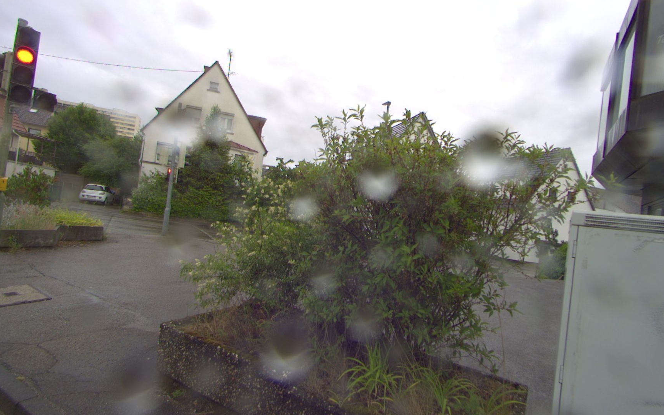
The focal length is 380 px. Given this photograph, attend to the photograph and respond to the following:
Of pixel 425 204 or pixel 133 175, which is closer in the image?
pixel 425 204

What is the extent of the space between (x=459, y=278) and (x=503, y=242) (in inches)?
20.4

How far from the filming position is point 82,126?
3752 cm

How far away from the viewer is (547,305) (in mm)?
7086

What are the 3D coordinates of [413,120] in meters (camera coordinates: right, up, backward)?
(0.47, 0.49, -2.23)

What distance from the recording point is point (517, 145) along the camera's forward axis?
2.73 metres

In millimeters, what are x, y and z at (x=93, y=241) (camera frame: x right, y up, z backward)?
(-5464, -753, -8788)

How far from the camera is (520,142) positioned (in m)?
2.70

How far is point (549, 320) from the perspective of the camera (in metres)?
5.99

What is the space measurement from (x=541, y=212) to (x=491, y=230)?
50cm

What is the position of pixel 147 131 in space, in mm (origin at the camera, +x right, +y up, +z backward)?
(-12687, 5025, -26498)

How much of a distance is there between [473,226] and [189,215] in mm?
24121

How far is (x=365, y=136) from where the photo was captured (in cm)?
266

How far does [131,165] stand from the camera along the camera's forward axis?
2964cm

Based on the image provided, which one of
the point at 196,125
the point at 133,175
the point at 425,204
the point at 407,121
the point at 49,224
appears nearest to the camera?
the point at 425,204

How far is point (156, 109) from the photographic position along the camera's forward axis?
98.8 feet

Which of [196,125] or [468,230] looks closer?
[468,230]

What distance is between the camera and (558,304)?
23.7 ft

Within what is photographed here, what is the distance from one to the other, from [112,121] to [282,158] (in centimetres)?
1791

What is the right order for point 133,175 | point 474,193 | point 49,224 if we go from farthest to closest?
point 133,175
point 49,224
point 474,193

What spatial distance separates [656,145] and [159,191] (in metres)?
23.8

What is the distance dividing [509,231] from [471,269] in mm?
580

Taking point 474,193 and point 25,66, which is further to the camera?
point 25,66
